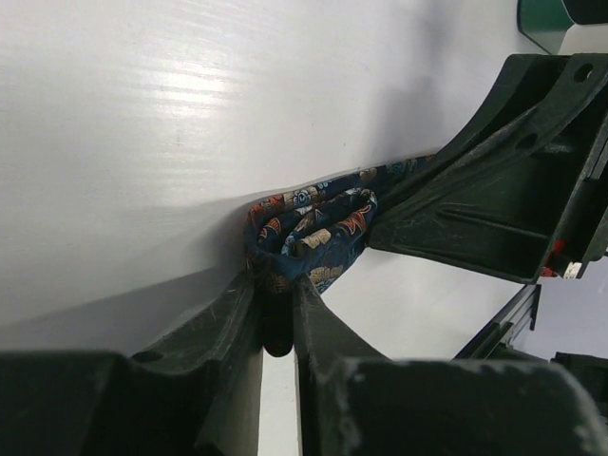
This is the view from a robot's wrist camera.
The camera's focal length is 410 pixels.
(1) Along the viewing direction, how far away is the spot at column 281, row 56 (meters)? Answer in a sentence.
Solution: In this image, the depth of the spot at column 281, row 56 is roughly 0.158m.
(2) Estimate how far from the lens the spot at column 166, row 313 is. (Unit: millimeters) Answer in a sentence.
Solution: In this image, the depth of the spot at column 166, row 313 is roughly 135mm.
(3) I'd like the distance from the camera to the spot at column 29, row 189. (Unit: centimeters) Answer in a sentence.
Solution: Looking through the camera, the spot at column 29, row 189 is about 9.7cm away.
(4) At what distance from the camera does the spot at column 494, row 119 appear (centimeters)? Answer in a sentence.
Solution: The range from the camera to the spot at column 494, row 119 is 20.5cm.
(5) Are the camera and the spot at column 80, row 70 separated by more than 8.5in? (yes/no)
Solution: No
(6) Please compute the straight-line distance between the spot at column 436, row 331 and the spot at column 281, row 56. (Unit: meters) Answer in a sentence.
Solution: The distance from the spot at column 436, row 331 to the spot at column 281, row 56 is 0.287m.
